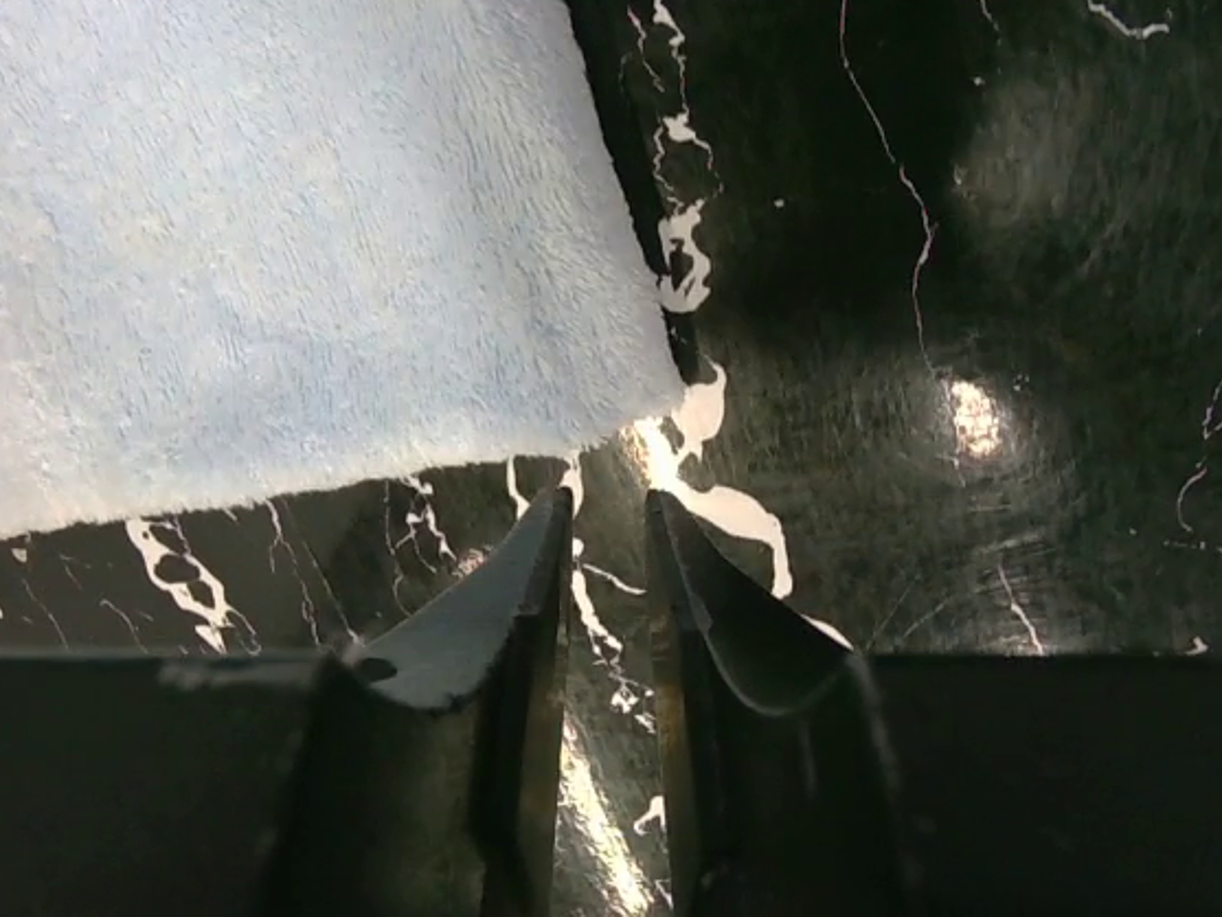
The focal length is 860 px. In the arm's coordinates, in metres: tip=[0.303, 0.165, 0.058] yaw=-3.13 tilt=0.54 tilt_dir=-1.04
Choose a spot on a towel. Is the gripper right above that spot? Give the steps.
Towel: at (268, 220)
Going straight down, the gripper lands at: (659, 423)
Offset right in the image: about -0.085 m
Offset up in the image: about 0.041 m
Image right, in the arm's axes = (cos(yaw), sin(yaw)) = (cos(-3.13), sin(-3.13)) = (-1.000, -0.012)
Image up, in the arm's axes = (-sin(yaw), cos(yaw)) = (0.012, -1.000)
Move = offset right * image right + offset up * image up = -0.085 * (-1.000, -0.012) + 0.041 * (0.012, -1.000) = (0.085, -0.040) m
Target = tip + move = (0.303, 0.165) + (0.085, -0.040) = (0.388, 0.125) m
Distance to move = sqrt(0.085^2 + (-0.040)^2) = 0.094 m
Lined up (within 0.02 m)? 0.094 >= 0.02, so no
